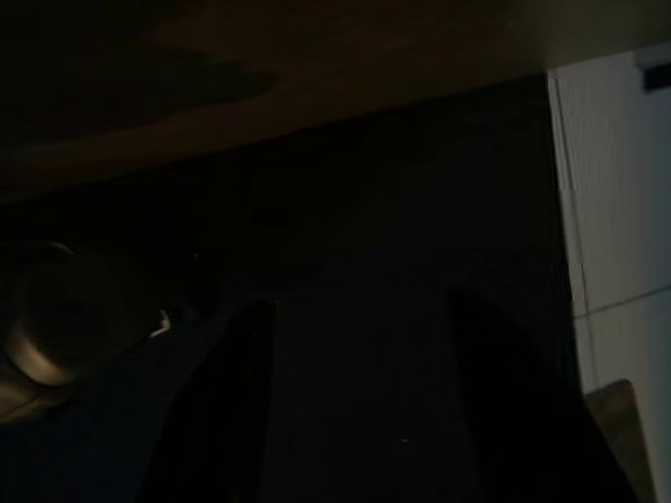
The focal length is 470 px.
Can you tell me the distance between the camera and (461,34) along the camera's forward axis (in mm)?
213

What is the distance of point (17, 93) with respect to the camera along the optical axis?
134mm

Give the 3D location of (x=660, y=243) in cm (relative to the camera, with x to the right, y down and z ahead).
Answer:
(55.8, -1.4, 81.3)

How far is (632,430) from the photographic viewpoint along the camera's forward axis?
87.2cm

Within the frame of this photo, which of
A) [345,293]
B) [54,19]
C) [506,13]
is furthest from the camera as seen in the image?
[345,293]

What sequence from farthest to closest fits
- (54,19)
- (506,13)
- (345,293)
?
(345,293)
(506,13)
(54,19)

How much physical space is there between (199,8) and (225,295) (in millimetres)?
561

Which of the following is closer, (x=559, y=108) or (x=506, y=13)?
(x=506, y=13)

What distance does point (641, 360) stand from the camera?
847 mm

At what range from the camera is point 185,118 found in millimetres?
210

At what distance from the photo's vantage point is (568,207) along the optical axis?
757mm

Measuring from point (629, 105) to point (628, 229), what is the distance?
20.2cm

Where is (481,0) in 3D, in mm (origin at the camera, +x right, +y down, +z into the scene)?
(51, -88, 162)

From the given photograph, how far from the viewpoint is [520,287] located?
2.488 feet

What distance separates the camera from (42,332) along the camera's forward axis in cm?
26.2

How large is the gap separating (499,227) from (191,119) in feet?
2.005

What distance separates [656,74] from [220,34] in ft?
2.819

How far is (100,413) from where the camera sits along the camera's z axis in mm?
629

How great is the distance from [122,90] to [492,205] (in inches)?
25.42

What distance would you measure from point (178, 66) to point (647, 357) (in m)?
0.960

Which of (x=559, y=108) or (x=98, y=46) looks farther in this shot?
(x=559, y=108)

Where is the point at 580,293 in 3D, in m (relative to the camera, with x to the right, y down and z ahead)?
(0.410, 0.069, 0.791)

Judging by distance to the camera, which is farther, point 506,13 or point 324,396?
point 324,396
